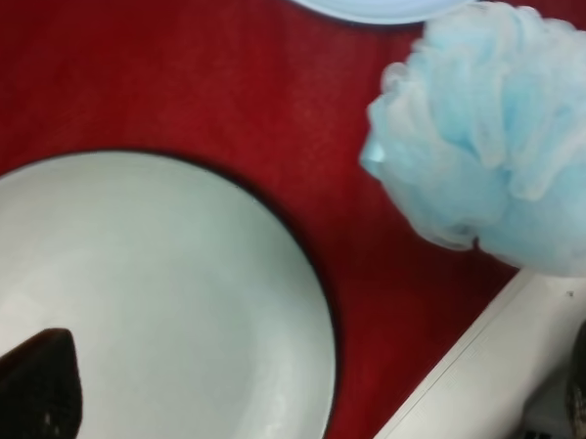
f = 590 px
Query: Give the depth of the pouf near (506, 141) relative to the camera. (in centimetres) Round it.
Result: 27 centimetres
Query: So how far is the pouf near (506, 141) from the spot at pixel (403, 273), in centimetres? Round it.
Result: 11 centimetres
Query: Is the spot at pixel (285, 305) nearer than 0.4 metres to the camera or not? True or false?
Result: True
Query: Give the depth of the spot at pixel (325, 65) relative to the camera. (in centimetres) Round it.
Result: 34 centimetres
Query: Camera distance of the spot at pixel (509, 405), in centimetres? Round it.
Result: 53 centimetres
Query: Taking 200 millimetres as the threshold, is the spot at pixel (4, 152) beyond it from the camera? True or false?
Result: True
